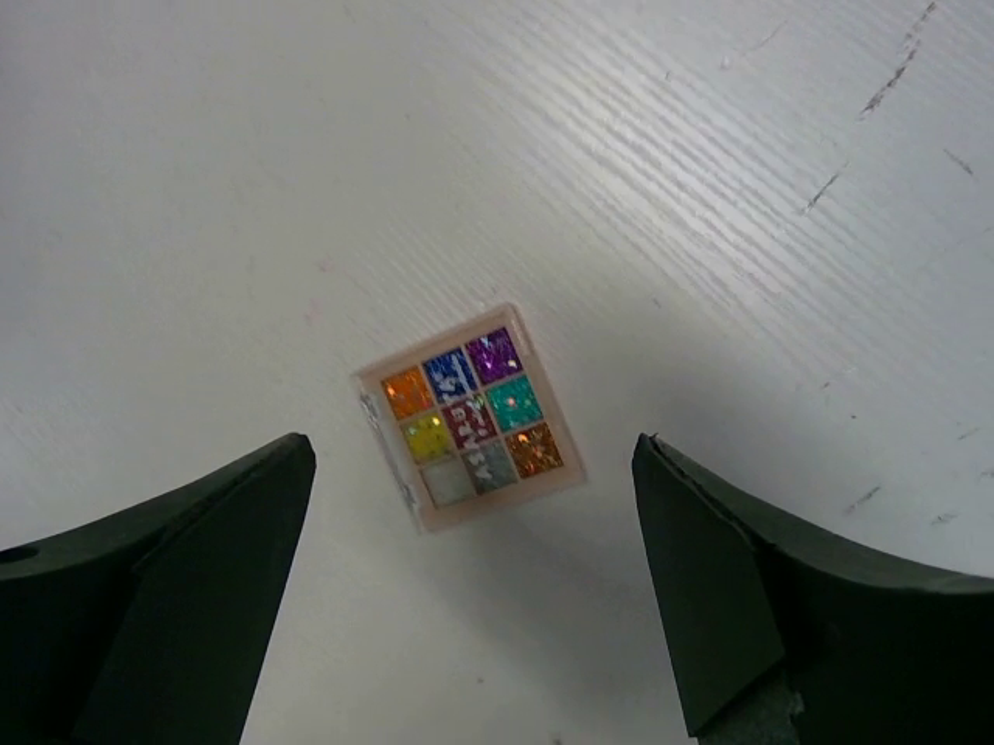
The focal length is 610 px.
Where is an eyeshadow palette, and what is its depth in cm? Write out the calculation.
Pixel: (460, 407)
Edges: (430, 339), (505, 503)
Apparent span = √((505 − 430)² + (503 − 339)²) = 180 px
True span ≈ 6.9 cm
Depth = focal length × true span ÷ apparent span = 610 × 6.9 ÷ 180 = 23.4 cm
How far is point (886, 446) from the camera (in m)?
0.200
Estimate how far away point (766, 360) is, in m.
0.206
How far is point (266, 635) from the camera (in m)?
0.122
